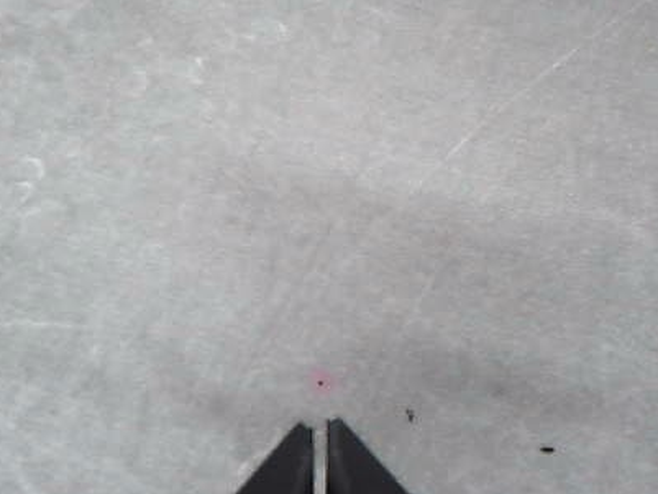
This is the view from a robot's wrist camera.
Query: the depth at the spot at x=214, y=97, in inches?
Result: 13.8 inches.
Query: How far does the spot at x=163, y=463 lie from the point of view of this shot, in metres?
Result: 0.283 metres.
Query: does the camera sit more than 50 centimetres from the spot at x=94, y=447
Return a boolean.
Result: False
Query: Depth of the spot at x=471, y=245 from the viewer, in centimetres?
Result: 32.0 centimetres.
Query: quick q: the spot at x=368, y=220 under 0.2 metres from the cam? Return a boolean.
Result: False
